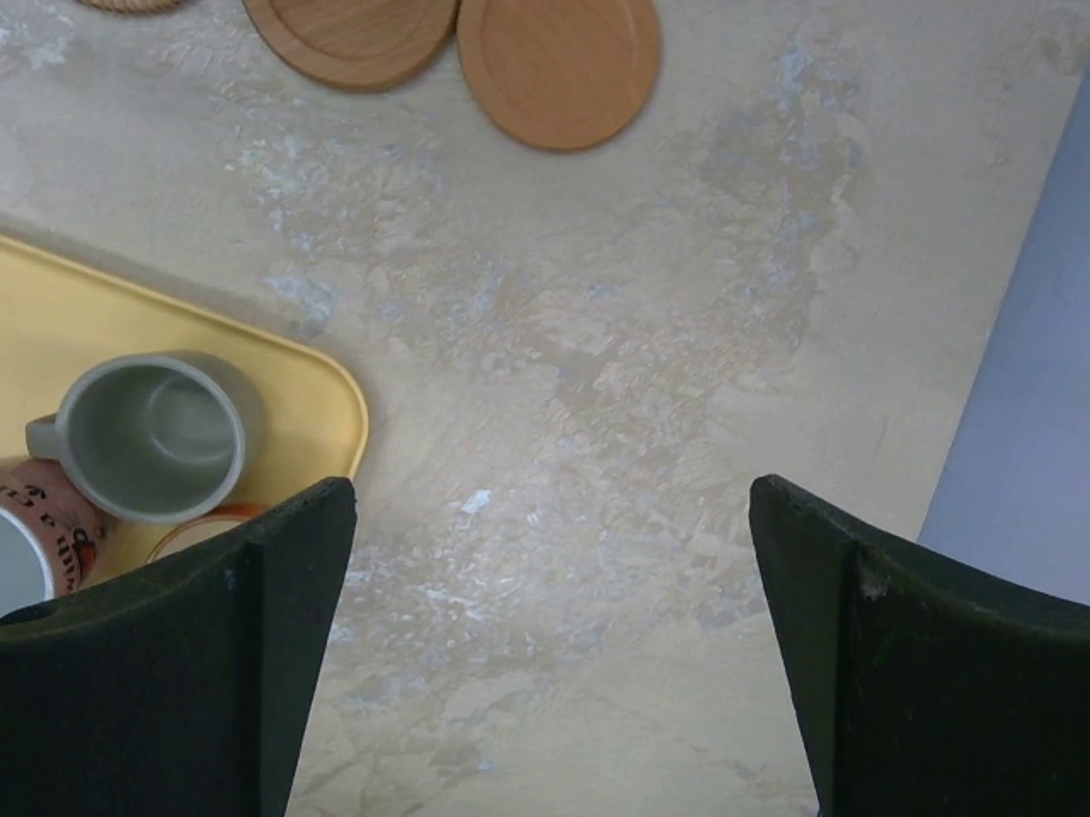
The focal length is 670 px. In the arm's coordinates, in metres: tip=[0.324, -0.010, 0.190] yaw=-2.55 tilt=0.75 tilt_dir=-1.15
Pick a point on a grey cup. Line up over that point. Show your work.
Grey cup: pixel (157, 434)
Where the gripper would land: (497, 392)
Offset right in the image ≈ -0.151 m
Offset up in the image ≈ -0.014 m
Image right, in the arm's axes = (cos(yaw), sin(yaw)) = (cos(-2.55), sin(-2.55)) = (-0.830, -0.558)
Image up, in the arm's axes = (-sin(yaw), cos(yaw)) = (0.558, -0.830)
Move = offset right × image right + offset up × image up = -0.151 × (-0.830, -0.558) + (-0.014) × (0.558, -0.830) = (0.118, 0.096) m
New position = tip + move = (0.324, -0.010) + (0.118, 0.096) = (0.442, 0.086) m
Distance to move = √(0.118² + 0.096²) = 0.152 m
Already lined up (within 0.02 m)? 0.152 ≥ 0.02, so no
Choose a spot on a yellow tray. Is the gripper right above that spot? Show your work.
Yellow tray: pixel (70, 319)
Where the gripper would land: (497, 392)
Offset right in the image ≈ -0.185 m
Offset up in the image ≈ 0.036 m
Image right, in the arm's axes = (cos(yaw), sin(yaw)) = (cos(-2.55), sin(-2.55)) = (-0.830, -0.558)
Image up, in the arm's axes = (-sin(yaw), cos(yaw)) = (0.558, -0.830)
Move = offset right × image right + offset up × image up = -0.185 × (-0.830, -0.558) + 0.036 × (0.558, -0.830) = (0.174, 0.073) m
New position = tip + move = (0.324, -0.010) + (0.174, 0.073) = (0.498, 0.063) m
Distance to move = √(0.174² + 0.073²) = 0.189 m
Lined up (within 0.02 m)? 0.189 ≥ 0.02, so no
